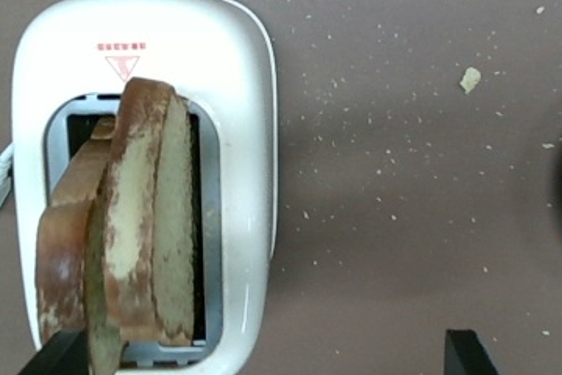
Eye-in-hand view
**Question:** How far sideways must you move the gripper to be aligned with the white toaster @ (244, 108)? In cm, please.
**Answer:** About 2.2 cm left, I think.

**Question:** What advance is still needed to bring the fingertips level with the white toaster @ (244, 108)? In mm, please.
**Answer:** 152 mm forward.

